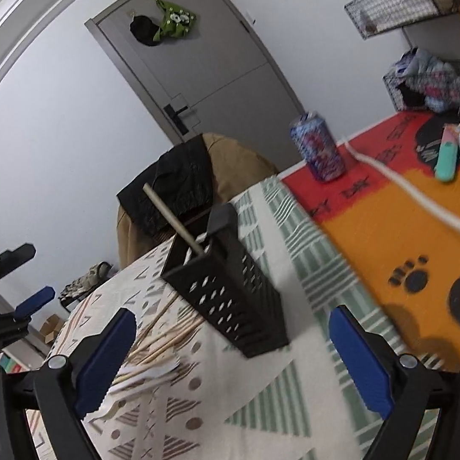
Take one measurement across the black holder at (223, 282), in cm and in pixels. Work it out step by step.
True span ≈ 13.8 cm
Edges: (188, 224), (257, 355)
Apparent span = √((257 − 188)² + (355 − 224)²) = 148 px
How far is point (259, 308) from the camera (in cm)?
20.0
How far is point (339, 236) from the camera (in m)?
0.31
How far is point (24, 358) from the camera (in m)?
2.24
